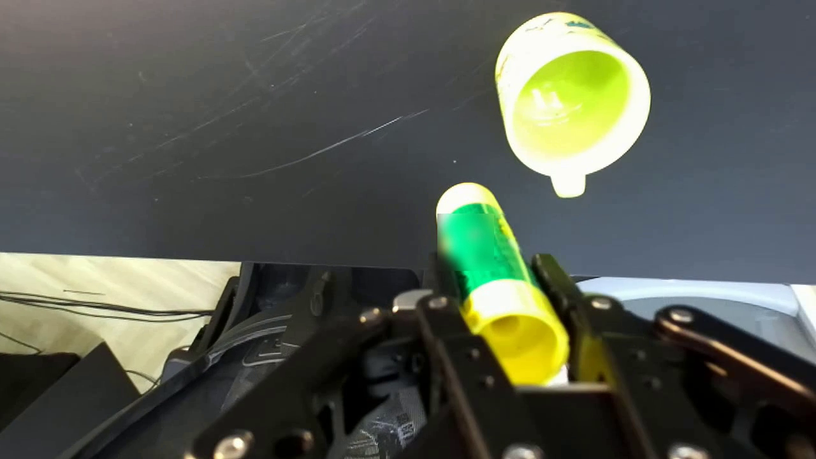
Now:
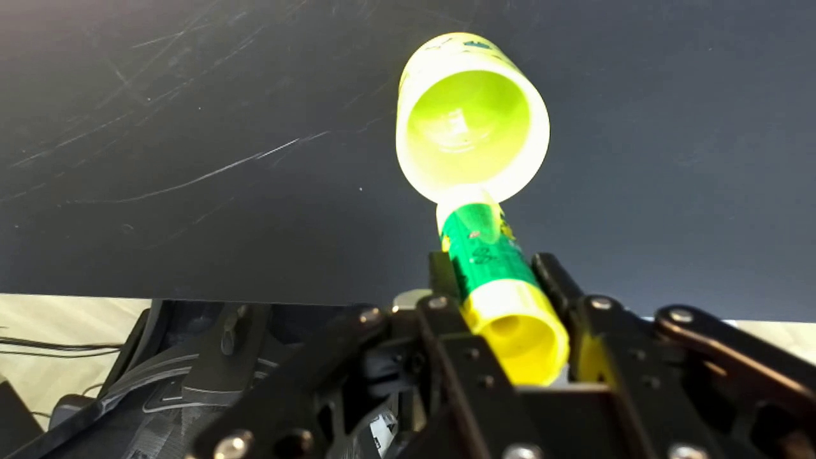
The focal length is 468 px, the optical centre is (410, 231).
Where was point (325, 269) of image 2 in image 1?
[418, 236]
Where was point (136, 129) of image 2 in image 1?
[260, 112]
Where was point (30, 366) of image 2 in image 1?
[123, 329]
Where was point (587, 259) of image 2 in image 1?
[669, 225]
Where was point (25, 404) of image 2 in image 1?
[120, 363]
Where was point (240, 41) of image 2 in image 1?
[354, 30]
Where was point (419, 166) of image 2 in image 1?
[522, 142]
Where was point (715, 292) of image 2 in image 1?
[799, 258]
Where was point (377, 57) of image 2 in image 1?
[477, 38]
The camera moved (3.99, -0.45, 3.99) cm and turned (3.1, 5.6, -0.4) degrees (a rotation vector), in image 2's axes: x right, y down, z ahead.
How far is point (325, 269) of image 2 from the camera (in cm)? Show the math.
Same point in image 1: (418, 236)
Lens distortion: small
Without the rotation = (418, 236) rotated by (-3.1, -5.6, 0.4) degrees = (372, 261)
Shift in x = 372 − 325 = 47 px
Pixels from centre = 372 − 410 = -38 px
Depth = (focal length × move right − pixels from centre × move ahead) / shift = (468 × 3.99 − (-38) × 3.99) / 47 = (1867.32 − (-151.62)) / 47 = 2018.94 / 47 = 43.0 cm
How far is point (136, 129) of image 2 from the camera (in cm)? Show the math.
Same point in image 1: (260, 112)
Lens distortion: small
Without the rotation = (260, 112) rotated by (-3.1, -5.6, 0.4) degrees = (211, 134)
Shift in x = 211 − 136 = 75 px
Pixels from centre = 211 − 410 = -199 px
Depth = (focal length × move right − pixels from centre × move ahead) / shift = (468 × 3.99 − (-199) × 3.99) / 75 = (1867.32 − (-794.01)) / 75 = 2661.33 / 75 = 35.5 cm
